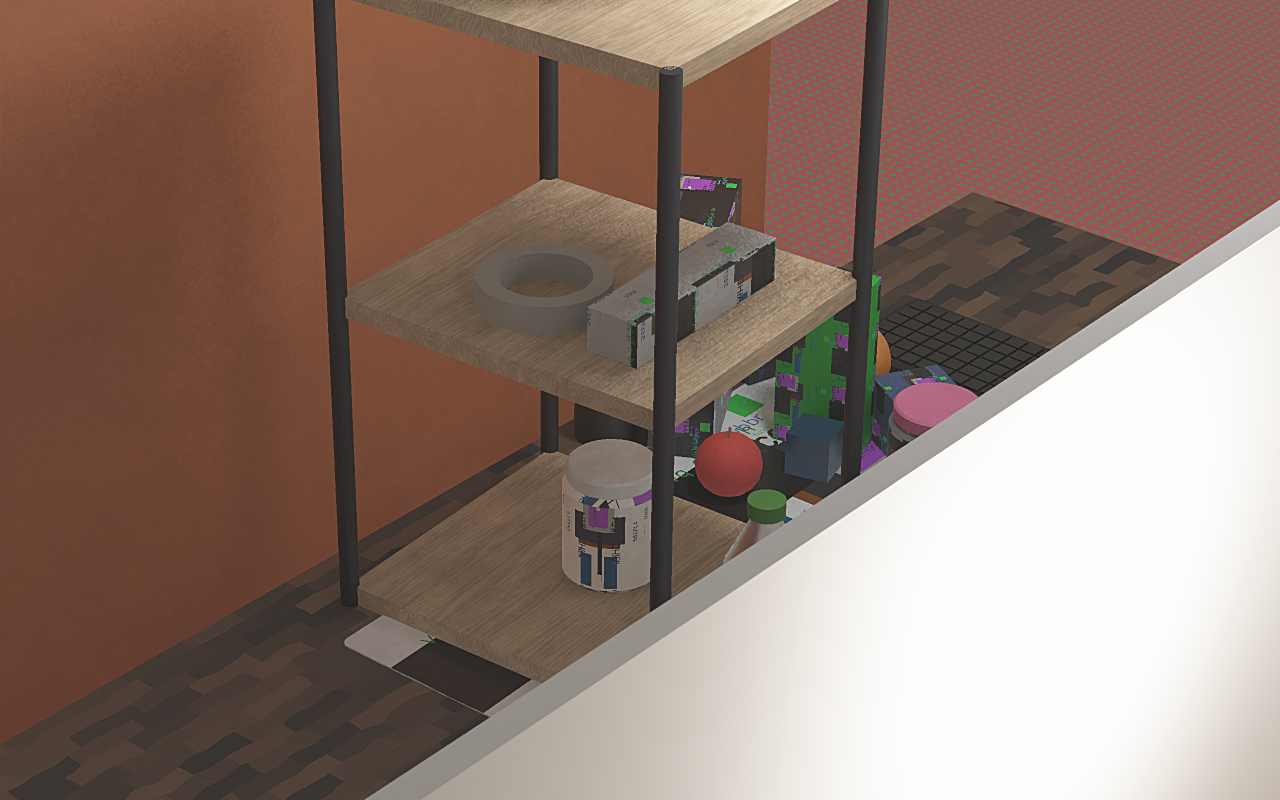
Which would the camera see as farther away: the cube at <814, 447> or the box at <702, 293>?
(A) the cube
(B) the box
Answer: A
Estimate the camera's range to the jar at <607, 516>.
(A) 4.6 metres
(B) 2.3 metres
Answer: B
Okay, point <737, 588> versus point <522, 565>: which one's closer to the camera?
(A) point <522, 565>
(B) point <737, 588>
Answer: B
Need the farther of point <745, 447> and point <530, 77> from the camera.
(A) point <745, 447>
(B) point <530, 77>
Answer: B
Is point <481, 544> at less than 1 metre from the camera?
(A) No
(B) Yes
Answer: A
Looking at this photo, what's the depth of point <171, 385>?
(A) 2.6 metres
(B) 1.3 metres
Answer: A
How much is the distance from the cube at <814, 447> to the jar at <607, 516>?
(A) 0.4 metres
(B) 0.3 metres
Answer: B
